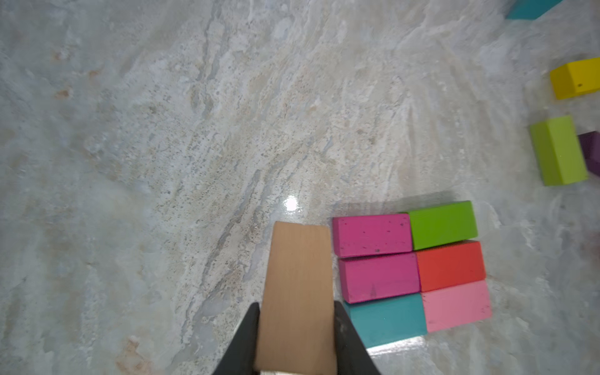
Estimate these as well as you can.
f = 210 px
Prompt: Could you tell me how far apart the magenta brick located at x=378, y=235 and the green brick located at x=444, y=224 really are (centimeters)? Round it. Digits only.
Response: 6

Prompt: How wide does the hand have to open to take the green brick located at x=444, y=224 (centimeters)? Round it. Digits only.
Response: 3

